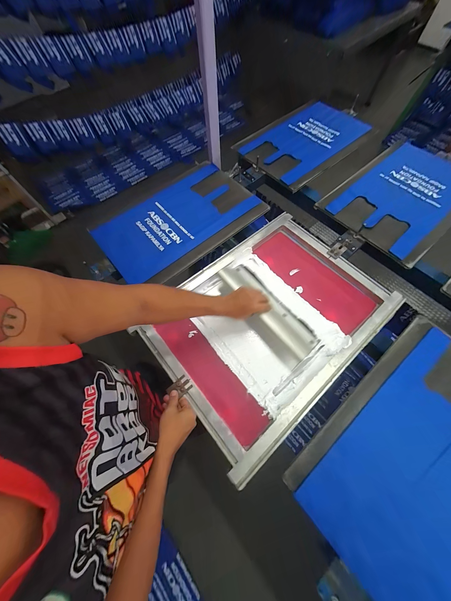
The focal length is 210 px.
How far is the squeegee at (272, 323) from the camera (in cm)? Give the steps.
Opposite edges: (219, 270), (306, 357)
Physical size ≈ 35.6 cm
Size in pixels = sqrt((306 - 219)^2 + (357 - 270)^2) = 123 px
Depth = focal length * physical size / size in pixels = 210 * 35.6 / 123 = 60.8 cm
